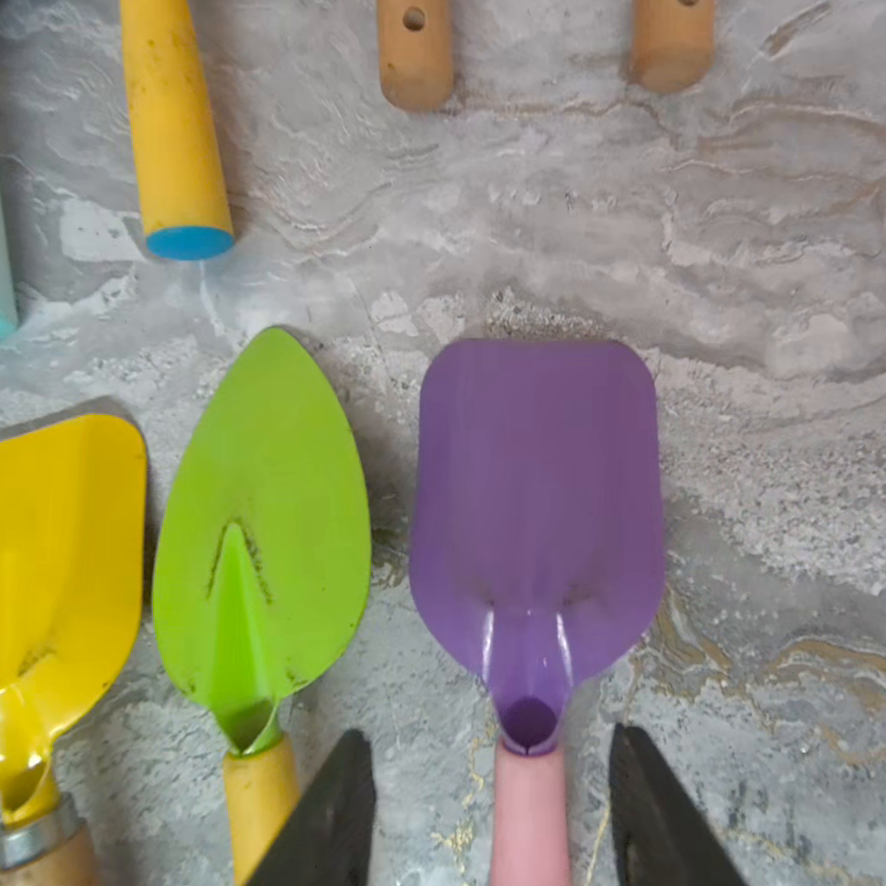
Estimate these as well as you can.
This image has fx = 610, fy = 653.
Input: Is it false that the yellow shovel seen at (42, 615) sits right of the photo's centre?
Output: Yes
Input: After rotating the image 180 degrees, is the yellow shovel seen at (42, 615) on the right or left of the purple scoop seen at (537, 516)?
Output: Right
